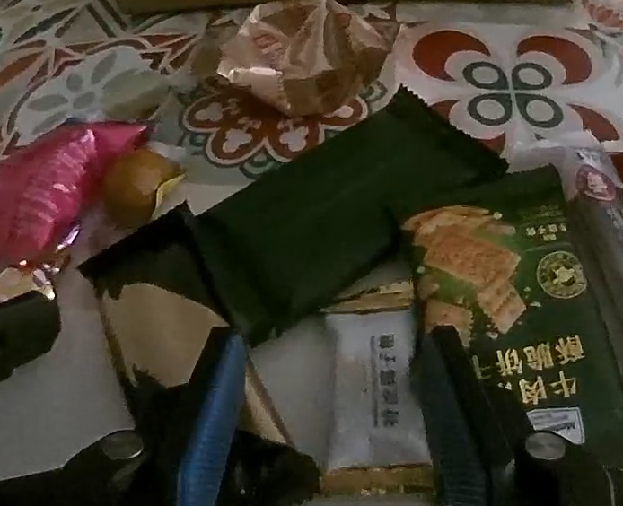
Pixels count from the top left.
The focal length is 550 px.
Distance from the surface at (49,9) to the surface at (4,234)? No need to be exact. Write numbers in words.
Twenty centimetres
Say the depth of the surface at (49,9). No need to be exact. Write numbers in words.
Twenty-nine centimetres
Give the depth of the surface at (1,339) relative to the camera. No need to be exact. Write numbers in words.
Twelve centimetres
Distance of the surface at (4,234) from the lens? No need to be exact. Write numbers in words.
Sixteen centimetres
Give an estimate of the distance between the surface at (1,339) and the surface at (600,214). No need to be exact. Write numbers in words.
Sixteen centimetres
Distance from camera to the surface at (382,129): does it exceed 22 centimetres?
Nope
